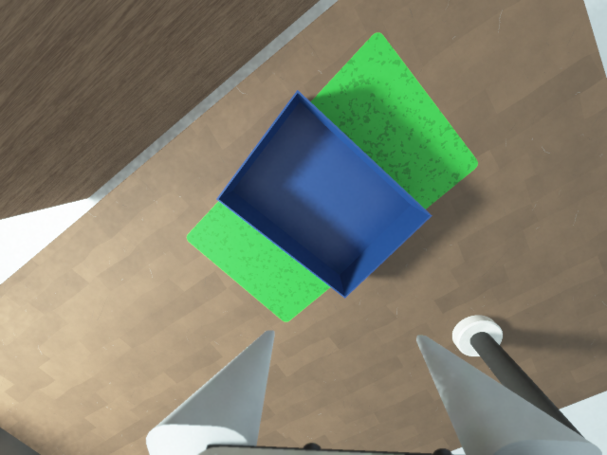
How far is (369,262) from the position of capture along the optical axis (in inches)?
16.85

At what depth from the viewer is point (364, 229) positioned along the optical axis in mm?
458

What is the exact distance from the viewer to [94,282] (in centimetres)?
50.8

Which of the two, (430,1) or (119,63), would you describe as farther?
(119,63)

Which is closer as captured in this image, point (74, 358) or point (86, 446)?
point (74, 358)

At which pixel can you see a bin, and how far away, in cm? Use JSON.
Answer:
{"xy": [321, 198], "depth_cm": 44.2}

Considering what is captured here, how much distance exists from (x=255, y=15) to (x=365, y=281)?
894 millimetres

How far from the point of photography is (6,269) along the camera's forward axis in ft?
4.63

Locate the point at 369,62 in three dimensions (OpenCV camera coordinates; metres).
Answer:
(0.099, -0.249, 0.378)

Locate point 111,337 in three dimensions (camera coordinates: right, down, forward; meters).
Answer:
(-0.421, 0.242, 0.551)

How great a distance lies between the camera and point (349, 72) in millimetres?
383

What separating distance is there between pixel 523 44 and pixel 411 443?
0.86 metres

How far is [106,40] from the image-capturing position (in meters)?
0.54

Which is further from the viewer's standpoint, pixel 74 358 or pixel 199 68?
pixel 199 68

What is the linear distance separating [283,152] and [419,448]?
0.80 metres

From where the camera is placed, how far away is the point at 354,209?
44.6cm

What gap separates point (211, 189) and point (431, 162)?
1.240ft

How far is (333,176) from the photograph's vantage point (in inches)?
16.91
